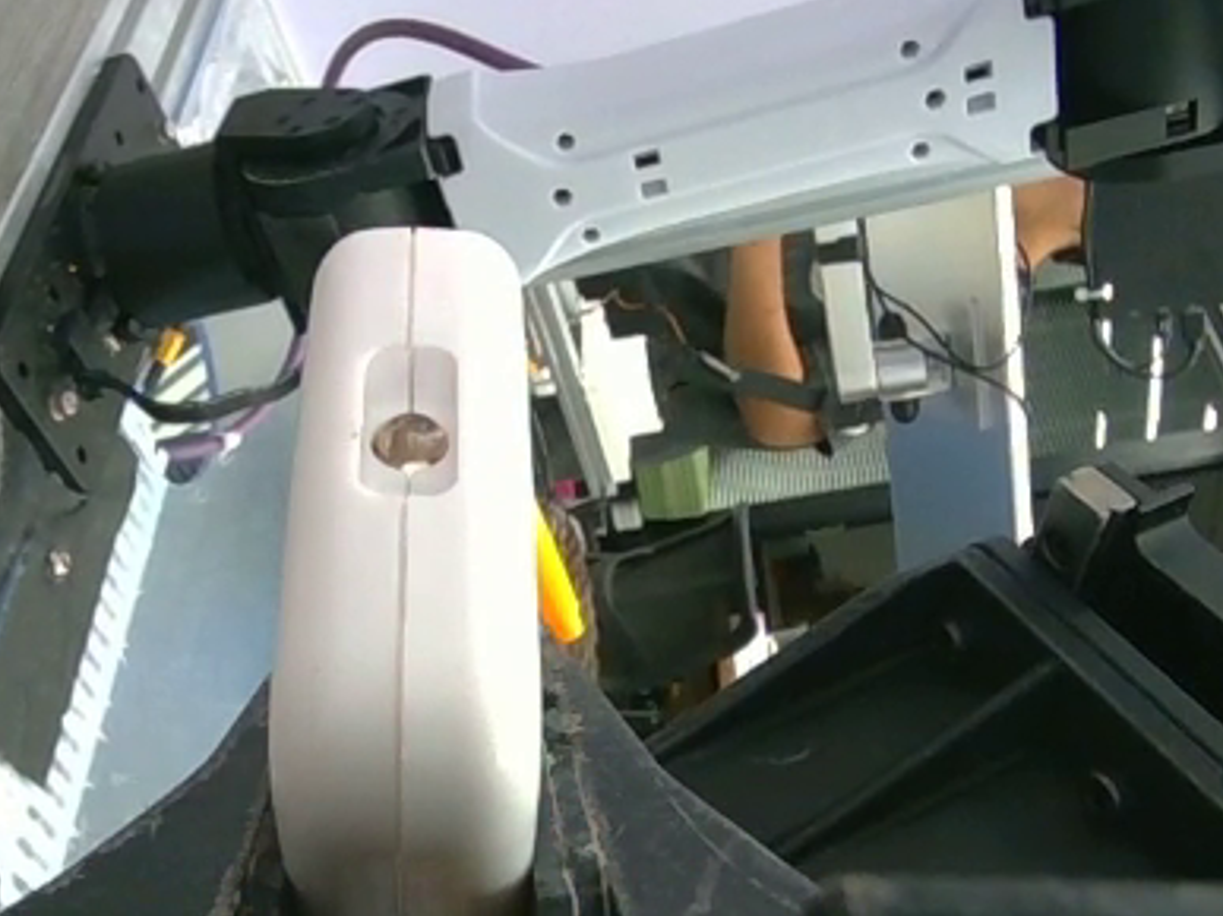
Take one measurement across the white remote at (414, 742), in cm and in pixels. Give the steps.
Physical span ≈ 1.6 cm
Endpoints: (270, 742), (541, 742)
Span in pixels = 541 - 270 = 271 px
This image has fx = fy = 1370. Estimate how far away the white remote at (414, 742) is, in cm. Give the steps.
Depth = focal length * physical span / span in pixels = 1370 * 1.6 / 271 = 8.1 cm
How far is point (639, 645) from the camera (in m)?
2.892
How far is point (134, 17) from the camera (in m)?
0.601
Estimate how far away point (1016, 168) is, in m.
0.464
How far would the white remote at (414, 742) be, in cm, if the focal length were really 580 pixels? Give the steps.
Depth = focal length * physical span / span in pixels = 580 * 1.6 / 271 = 3.4 cm
